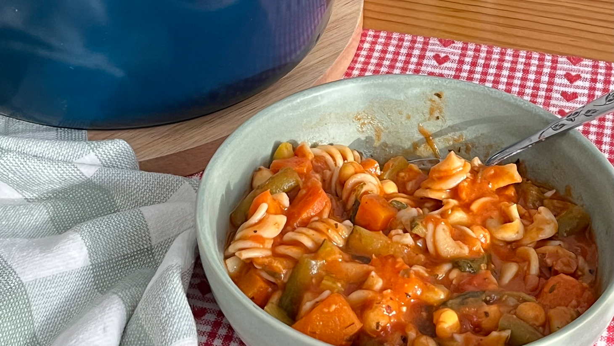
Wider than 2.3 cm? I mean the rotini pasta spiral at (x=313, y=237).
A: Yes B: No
B
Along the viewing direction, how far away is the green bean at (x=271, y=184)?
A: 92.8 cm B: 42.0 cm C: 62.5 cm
B
